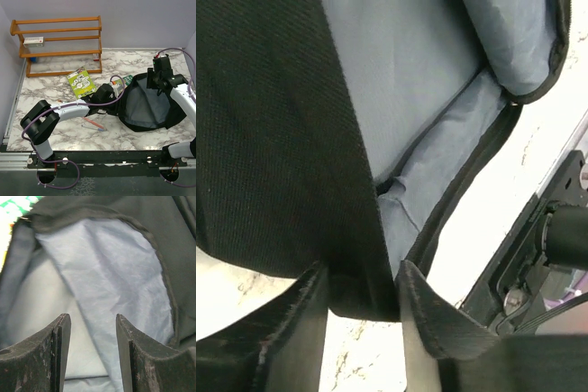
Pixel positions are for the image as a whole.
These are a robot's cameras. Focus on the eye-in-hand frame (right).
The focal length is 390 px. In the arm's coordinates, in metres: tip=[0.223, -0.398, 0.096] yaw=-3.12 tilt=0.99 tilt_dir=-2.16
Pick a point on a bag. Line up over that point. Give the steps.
Bag: pixel (204, 135)
Spot straight below the gripper: (270, 243)
Gap right in the picture: about -0.049 m
Gap up in the picture: about 0.049 m
Picture right, in the arm's axes = (cos(yaw), sin(yaw)) = (cos(-3.12), sin(-3.12)) = (-1.000, -0.022)
Picture up, in the arm's axes = (-sin(yaw), cos(yaw)) = (0.022, -1.000)
Move = gap right * picture right + gap up * picture up = -0.049 * (-1.000, -0.022) + 0.049 * (0.022, -1.000) = (0.050, -0.048) m
Target = tip + move = (0.223, -0.398) + (0.050, -0.048) = (0.273, -0.446) m
Distance to move = sqrt(0.050^2 + (-0.048)^2) = 0.069 m
Lined up before the move (within 0.02 m)? 0.069 >= 0.02, so no
